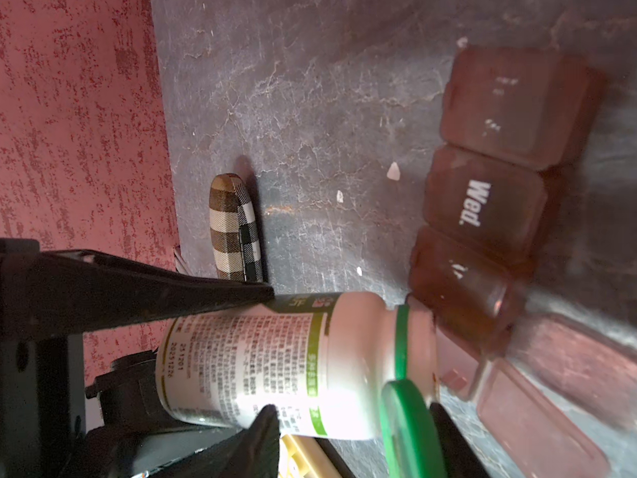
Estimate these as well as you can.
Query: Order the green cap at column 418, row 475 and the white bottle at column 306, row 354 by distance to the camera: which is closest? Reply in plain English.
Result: The green cap is the nearer one.
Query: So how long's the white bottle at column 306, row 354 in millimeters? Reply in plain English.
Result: Estimated 102 millimeters.
